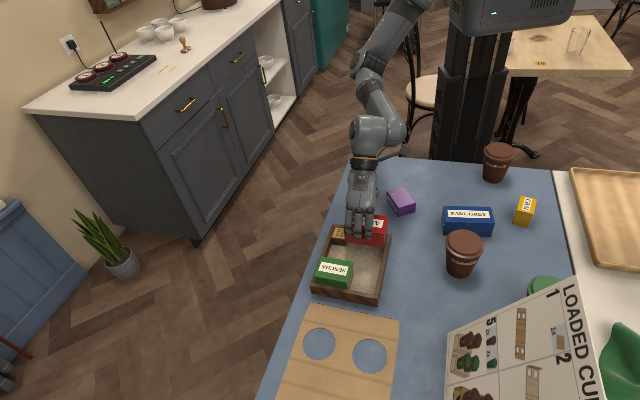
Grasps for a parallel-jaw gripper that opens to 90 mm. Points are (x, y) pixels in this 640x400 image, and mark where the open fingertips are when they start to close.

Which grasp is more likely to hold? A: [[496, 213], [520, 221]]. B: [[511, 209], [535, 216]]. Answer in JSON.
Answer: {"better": "B", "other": "finger_hits_object"}

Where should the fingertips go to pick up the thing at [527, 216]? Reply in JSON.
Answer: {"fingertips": [[511, 209], [536, 215]]}

